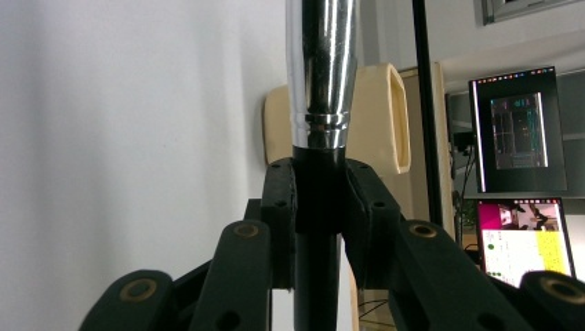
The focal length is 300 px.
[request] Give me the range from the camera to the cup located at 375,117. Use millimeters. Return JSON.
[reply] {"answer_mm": 209}
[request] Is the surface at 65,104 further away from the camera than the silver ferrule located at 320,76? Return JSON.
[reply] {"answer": true}
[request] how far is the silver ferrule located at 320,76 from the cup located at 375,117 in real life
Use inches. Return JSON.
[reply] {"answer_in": 5.5}
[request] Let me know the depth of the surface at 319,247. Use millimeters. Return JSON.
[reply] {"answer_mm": 89}
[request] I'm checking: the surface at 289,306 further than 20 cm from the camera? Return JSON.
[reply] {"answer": true}
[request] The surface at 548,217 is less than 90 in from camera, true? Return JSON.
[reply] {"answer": true}
